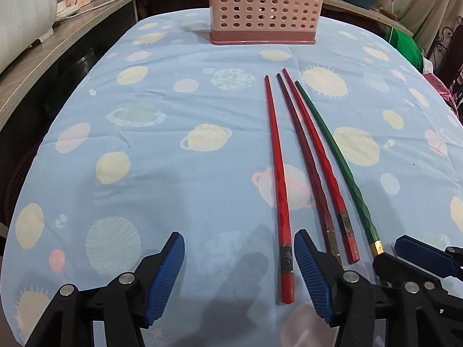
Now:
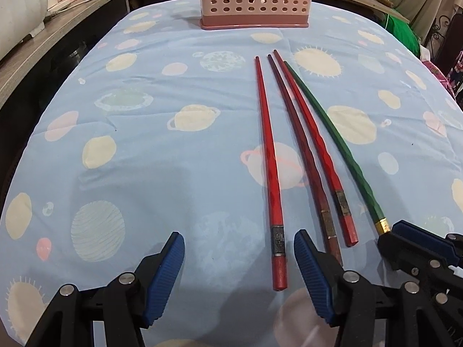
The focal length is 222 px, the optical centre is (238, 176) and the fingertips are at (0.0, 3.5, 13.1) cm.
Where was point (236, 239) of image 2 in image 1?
[248, 257]
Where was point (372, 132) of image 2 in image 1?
[376, 153]
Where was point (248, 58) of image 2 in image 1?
[258, 77]
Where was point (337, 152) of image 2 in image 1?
[340, 175]
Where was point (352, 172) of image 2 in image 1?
[353, 196]
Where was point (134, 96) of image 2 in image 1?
[146, 112]
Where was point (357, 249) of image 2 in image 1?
[358, 267]
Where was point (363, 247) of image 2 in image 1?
[363, 266]
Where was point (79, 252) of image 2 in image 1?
[94, 266]
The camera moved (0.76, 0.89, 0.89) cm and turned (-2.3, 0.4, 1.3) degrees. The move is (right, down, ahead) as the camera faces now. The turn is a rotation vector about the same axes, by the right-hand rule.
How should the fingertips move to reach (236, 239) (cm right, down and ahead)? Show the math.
Same point in image 1: (248, 257)
Lens distortion: too large to triangulate
Depth by eye ~ 13.3 cm
Right of the camera = (x - centre x) * depth / focal length = (236 - 238) * 13.3 / 222 = -0.1 cm
Down from the camera = (y - centre y) * depth / focal length = (239 - 176) * 13.3 / 222 = 3.8 cm
Offset = (right, down, depth) - fingertips = (-0.1, 3.8, 13.3) - (0.0, 3.5, 13.1) = (-0.1, 0.3, 0.2) cm
Between the fingers? yes
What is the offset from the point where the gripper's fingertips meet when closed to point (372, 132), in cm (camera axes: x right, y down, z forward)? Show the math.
Same point in image 1: (376, 153)
Lens distortion: too large to triangulate
Depth by eye ~ 18.4 cm
Right of the camera ~ 13.1 cm
Down from the camera ~ -4.2 cm
Offset = (right, down, depth) - fingertips = (13.1, -4.2, 18.4) - (0.0, 3.5, 13.1) = (13.1, -7.7, 5.3) cm
Between the fingers? no
